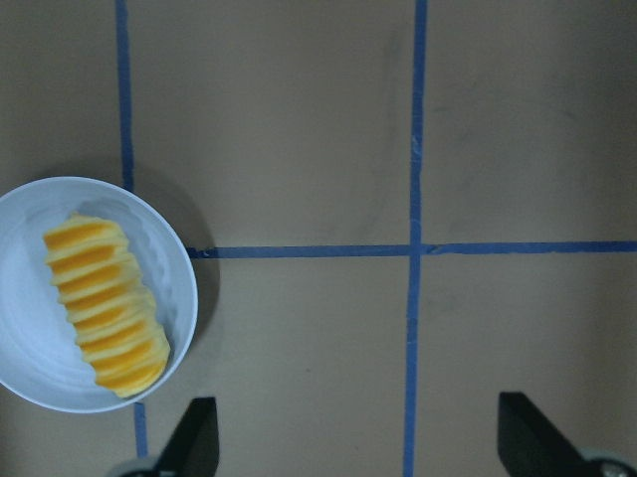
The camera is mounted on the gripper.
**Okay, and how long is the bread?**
Maybe 15.1 cm.

